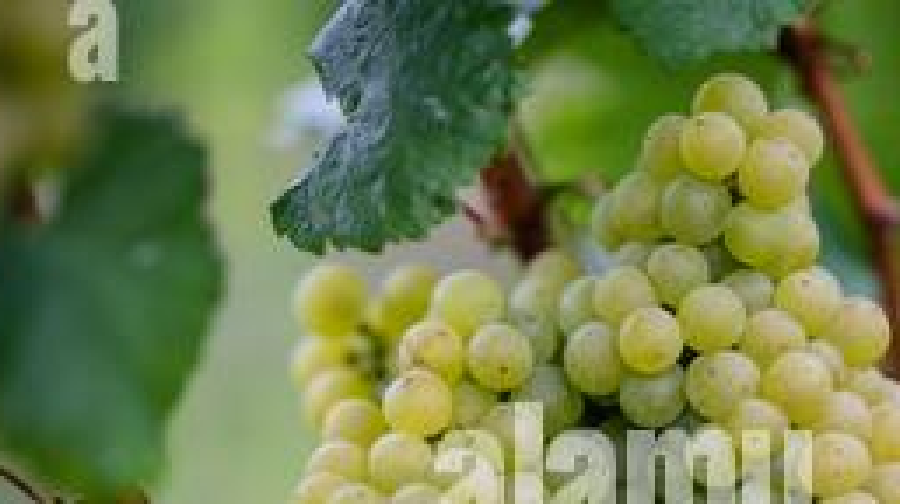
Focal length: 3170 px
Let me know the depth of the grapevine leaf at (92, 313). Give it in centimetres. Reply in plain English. 43.0 centimetres from the camera.
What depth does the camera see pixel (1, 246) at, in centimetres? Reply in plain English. Its depth is about 42.1 centimetres.
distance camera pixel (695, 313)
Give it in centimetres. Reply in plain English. 48.6 centimetres, roughly.
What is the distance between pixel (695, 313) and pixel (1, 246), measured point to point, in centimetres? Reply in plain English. My estimate is 11.4 centimetres.
